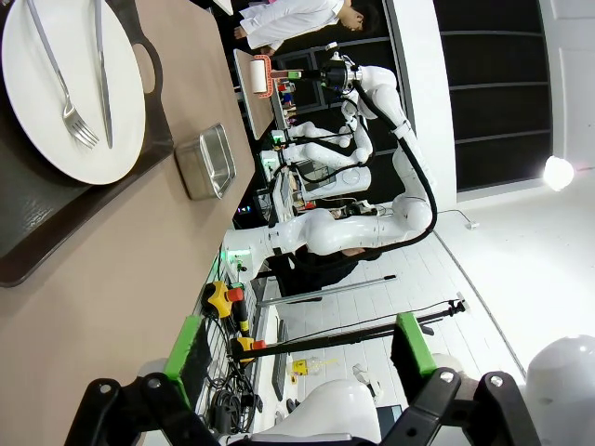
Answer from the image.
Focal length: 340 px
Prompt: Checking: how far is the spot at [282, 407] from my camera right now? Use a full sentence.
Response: The spot at [282, 407] appears at a camera distance of 4 feet.

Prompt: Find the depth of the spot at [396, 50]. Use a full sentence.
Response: The distance between the lens and the spot at [396, 50] is 13 feet.

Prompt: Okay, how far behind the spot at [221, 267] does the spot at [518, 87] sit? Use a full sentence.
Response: Measured from the camera, the spot at [518, 87] sits behind the spot at [221, 267] by 10 feet.

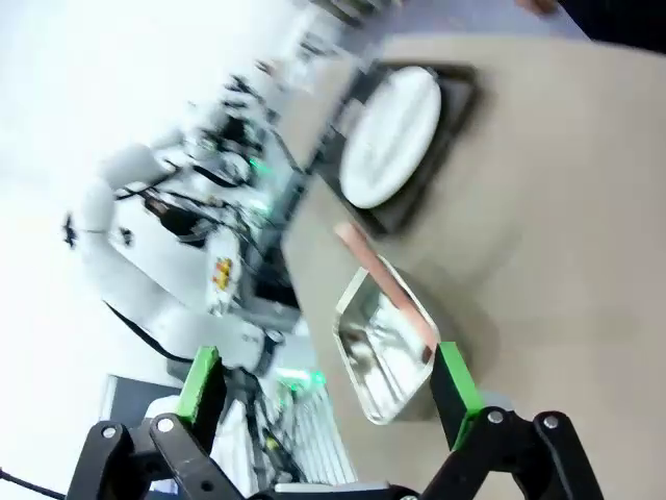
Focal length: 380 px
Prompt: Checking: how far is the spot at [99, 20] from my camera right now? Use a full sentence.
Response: The spot at [99, 20] appears at a camera distance of 9 feet.

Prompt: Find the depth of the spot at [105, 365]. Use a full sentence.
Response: The distance between the lens and the spot at [105, 365] is 9 feet.

